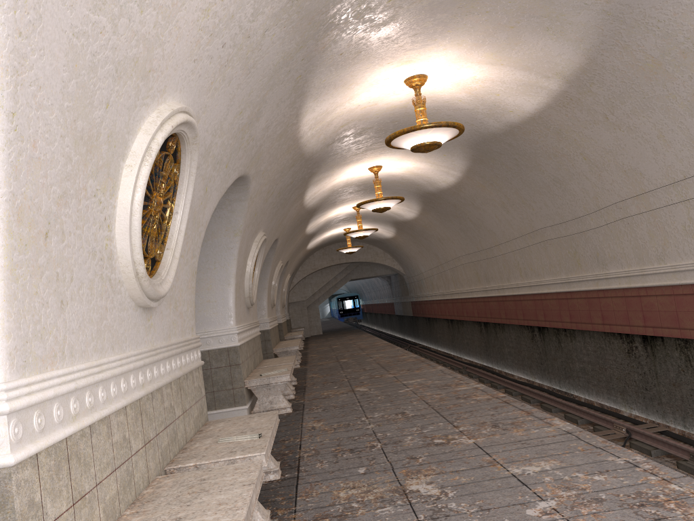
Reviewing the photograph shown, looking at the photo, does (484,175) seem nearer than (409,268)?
Yes

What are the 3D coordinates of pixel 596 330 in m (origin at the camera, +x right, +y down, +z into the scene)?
(4.09, 1.14, 9.87)

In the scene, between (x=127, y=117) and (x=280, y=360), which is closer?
(x=127, y=117)

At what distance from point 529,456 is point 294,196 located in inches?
284

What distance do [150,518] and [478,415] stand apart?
4.15 m

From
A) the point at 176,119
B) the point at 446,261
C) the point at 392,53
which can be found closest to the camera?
the point at 176,119

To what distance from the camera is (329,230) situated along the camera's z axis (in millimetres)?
20870

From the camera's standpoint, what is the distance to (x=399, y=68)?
713 centimetres

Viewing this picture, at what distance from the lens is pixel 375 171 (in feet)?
40.6

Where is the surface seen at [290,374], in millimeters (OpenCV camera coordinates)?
(-774, 1553, 8225)

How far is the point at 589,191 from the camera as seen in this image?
8.84 meters

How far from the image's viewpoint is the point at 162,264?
3.91 meters

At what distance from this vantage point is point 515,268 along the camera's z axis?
1316cm

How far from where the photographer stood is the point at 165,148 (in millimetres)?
3960

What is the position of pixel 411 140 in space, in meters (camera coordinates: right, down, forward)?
(0.79, -1.47, 7.35)

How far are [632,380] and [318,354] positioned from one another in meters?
9.40

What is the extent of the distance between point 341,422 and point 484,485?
2994 millimetres

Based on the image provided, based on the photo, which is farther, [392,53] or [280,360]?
[280,360]

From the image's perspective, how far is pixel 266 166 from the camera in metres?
7.22

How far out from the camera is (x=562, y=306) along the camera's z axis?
11.0 m

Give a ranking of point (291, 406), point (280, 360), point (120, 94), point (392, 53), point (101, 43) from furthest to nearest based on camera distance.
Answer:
point (280, 360) > point (291, 406) > point (392, 53) > point (120, 94) > point (101, 43)

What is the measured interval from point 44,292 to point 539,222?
994 centimetres

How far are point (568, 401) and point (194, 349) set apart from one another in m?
8.20
